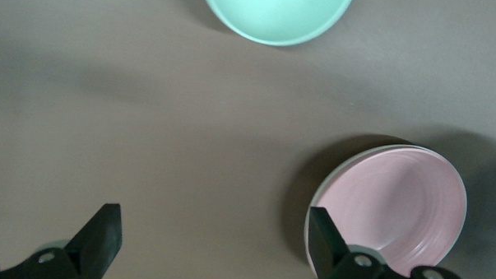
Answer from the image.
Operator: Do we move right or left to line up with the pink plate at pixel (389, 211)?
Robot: right
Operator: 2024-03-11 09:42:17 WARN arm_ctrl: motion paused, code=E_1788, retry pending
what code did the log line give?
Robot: the log line gave the code E_1788.
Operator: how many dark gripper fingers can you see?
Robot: there are two dark gripper fingers in view.
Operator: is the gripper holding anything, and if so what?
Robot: no, nothing between its fingers
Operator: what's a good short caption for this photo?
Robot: pink and mint green bowls on a grey surface
